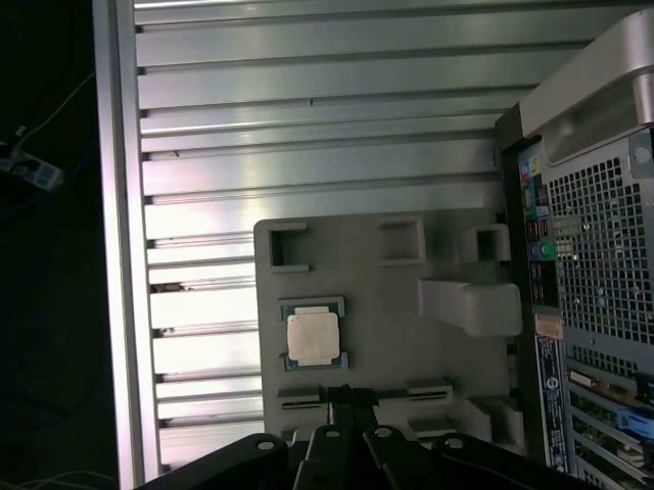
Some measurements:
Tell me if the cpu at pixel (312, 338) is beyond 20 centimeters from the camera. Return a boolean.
True
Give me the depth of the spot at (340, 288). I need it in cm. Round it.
36 centimeters
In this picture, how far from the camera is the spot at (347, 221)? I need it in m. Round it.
0.36 meters
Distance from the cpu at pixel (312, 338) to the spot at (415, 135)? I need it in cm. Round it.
20 centimeters
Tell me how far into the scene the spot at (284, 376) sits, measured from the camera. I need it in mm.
350 millimeters
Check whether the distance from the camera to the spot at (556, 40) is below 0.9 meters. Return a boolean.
True
